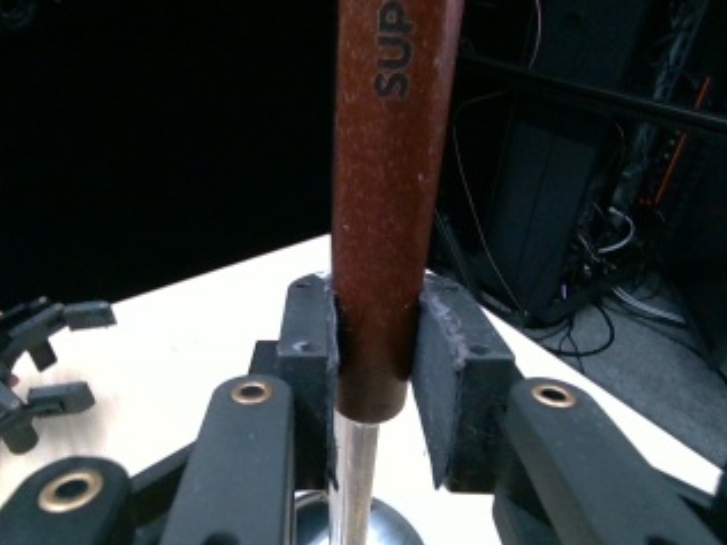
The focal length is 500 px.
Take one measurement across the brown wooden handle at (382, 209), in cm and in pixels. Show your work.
Real size ≈ 1.6 cm
Opposite edges: (335, 208), (431, 212)
Size in the image = sqrt((431 - 335)^2 + (212 - 208)^2) = 96 px
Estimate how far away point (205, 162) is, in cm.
101.9
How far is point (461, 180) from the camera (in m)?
1.50
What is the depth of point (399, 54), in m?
0.07
